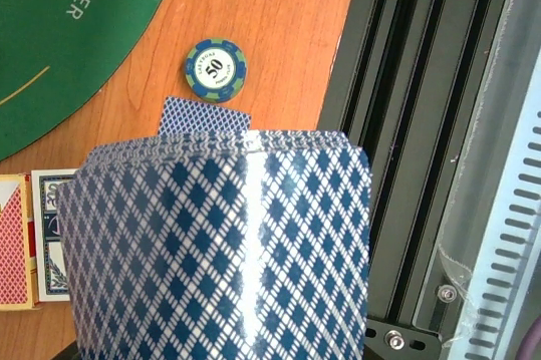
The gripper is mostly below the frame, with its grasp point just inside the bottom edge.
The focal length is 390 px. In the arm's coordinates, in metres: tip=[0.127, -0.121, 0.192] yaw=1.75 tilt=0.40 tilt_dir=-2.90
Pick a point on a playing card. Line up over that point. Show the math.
Playing card: at (53, 282)
Spot straight below the gripper: (218, 352)
Error right in the picture ≈ -0.115 m
Error up in the picture ≈ -0.019 m, ignoring height (the point only appears above the landing spot because of the viewpoint)
Picture right, in the arm's axes = (cos(yaw), sin(yaw)) = (cos(1.75), sin(1.75)) = (-0.178, 0.984)
Picture up, in the arm's axes = (-sin(yaw), cos(yaw)) = (-0.984, -0.178)
Move = error right · picture right + error up · picture up = -0.115 · (-0.178, 0.984) + (-0.019) · (-0.984, -0.178) = (0.039, -0.110) m
New position = tip + move = (0.127, -0.121) + (0.039, -0.110) = (0.166, -0.231) m
Distance to move = √(0.039² + (-0.110)²) = 0.117 m
Already lined up (within 0.02 m)? 0.117 ≥ 0.02, so no
